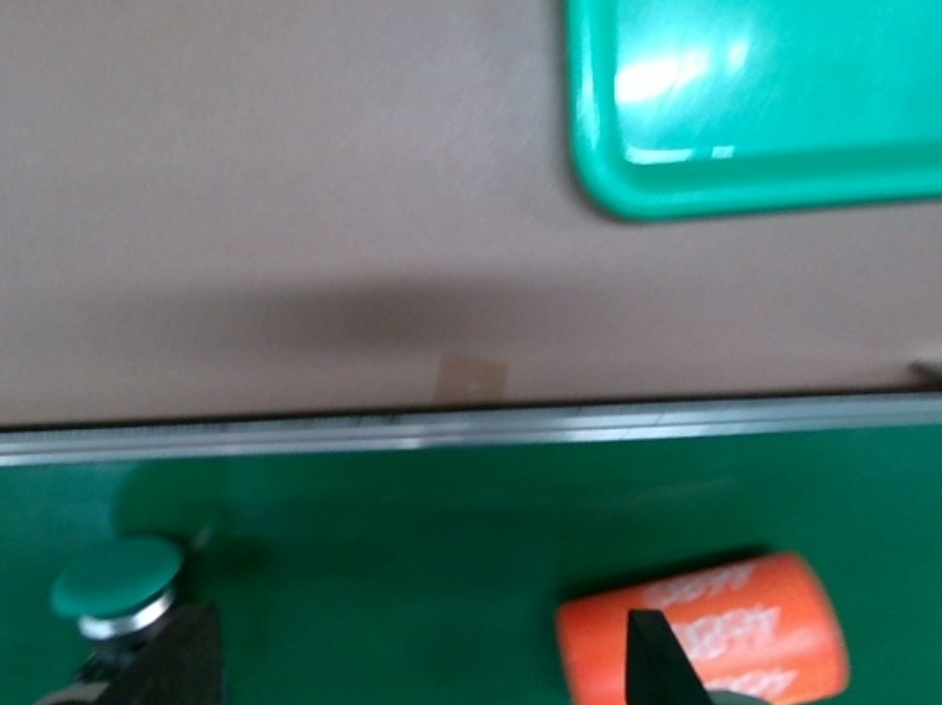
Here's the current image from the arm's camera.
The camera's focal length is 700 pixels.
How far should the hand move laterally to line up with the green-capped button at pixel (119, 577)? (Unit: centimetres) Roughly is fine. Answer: left by 11 centimetres
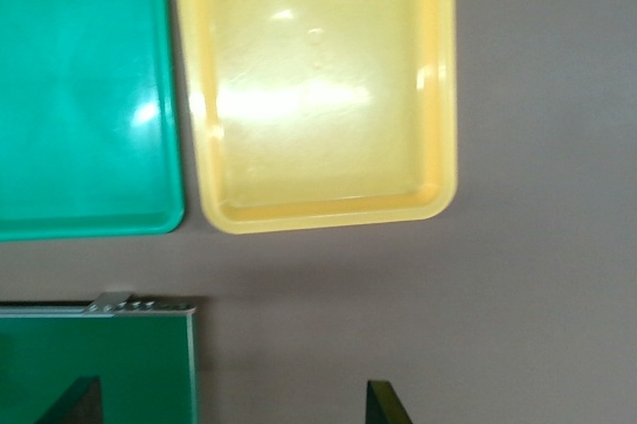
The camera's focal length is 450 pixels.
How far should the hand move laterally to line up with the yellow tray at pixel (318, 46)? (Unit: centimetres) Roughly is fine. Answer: right by 7 centimetres
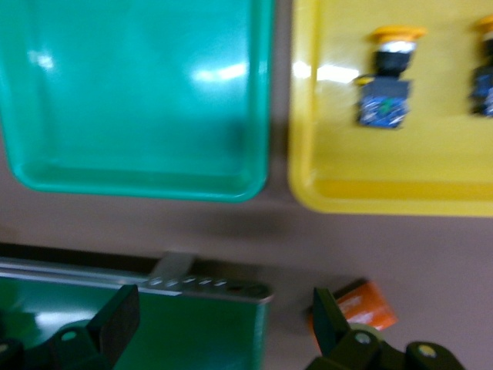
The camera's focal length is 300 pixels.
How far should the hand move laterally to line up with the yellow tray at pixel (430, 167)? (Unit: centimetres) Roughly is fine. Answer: right by 19 centimetres
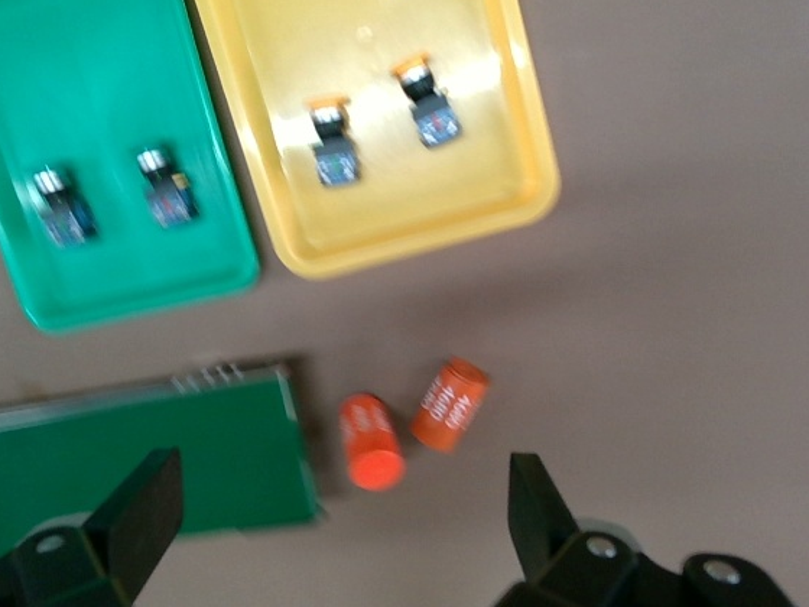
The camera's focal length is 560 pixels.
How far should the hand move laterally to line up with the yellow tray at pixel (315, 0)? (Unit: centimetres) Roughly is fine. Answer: left by 5 centimetres
